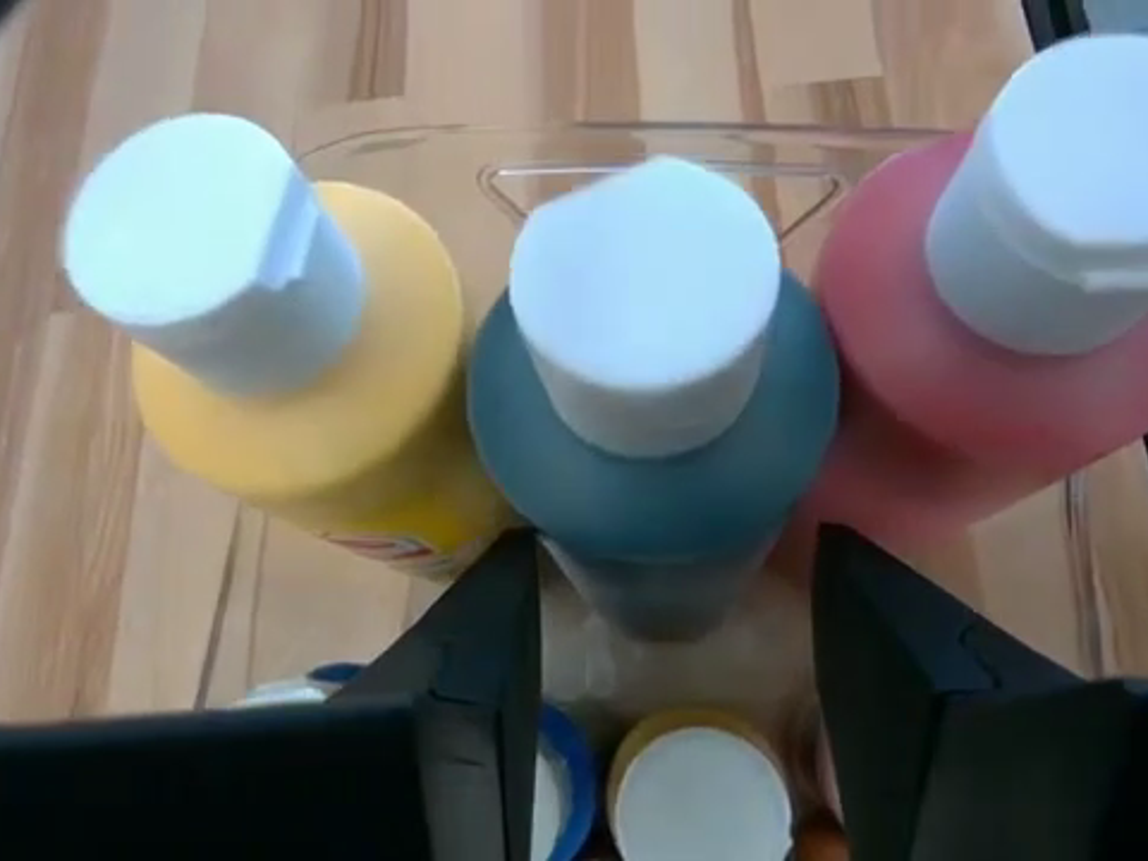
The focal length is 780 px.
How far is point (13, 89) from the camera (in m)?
0.319
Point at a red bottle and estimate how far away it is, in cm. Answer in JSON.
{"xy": [1046, 312], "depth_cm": 8.3}
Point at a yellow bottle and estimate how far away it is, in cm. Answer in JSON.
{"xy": [292, 359], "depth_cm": 9.5}
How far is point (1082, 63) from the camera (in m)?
0.078
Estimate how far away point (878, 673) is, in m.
0.079
